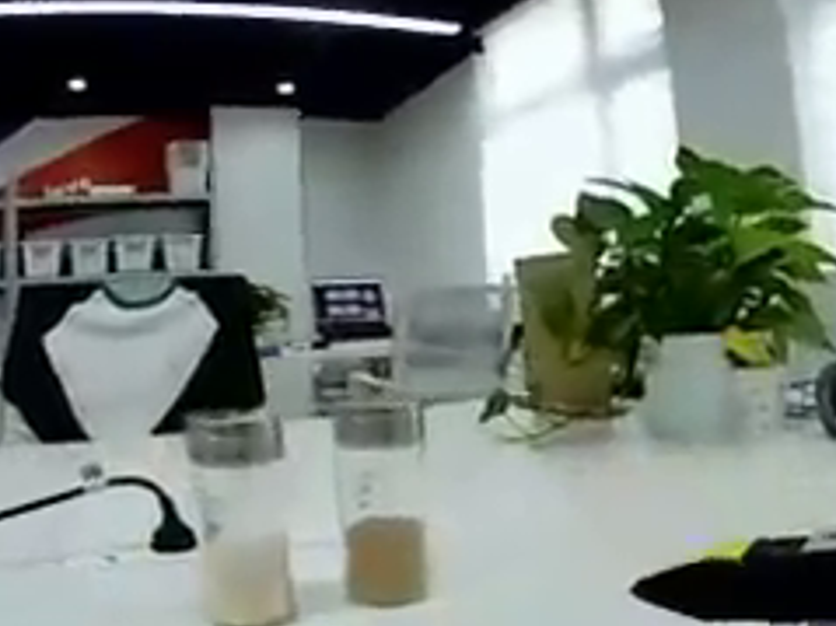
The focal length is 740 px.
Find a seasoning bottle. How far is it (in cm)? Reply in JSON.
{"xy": [232, 445], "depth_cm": 38.6}
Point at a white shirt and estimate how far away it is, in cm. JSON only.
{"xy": [124, 358], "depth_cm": 121.2}
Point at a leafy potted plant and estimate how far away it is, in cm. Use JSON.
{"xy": [708, 260], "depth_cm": 82.1}
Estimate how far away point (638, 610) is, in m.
0.39
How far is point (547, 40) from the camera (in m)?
3.80
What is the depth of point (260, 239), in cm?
528.3
